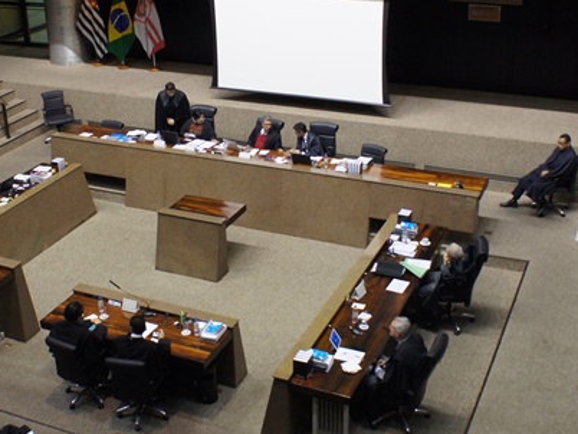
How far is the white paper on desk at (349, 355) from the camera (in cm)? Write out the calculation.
Edge pixels: (334, 353), (364, 356)
True size: about 27.9 cm
Size in pixels = sqrt((364 - 334)^2 + (356 - 353)^2) = 30 px
Focal length: about 920 px
Depth = focal length * true size / size in pixels = 920 * 27.9 / 30 = 855.6 cm
